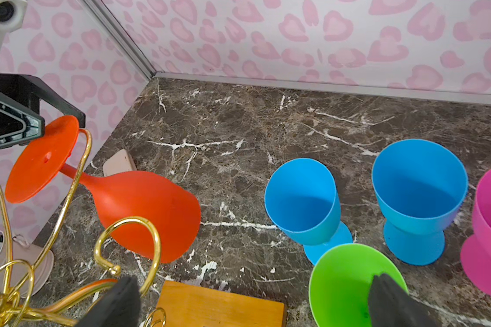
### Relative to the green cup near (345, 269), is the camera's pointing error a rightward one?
no

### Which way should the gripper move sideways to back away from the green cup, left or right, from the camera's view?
left

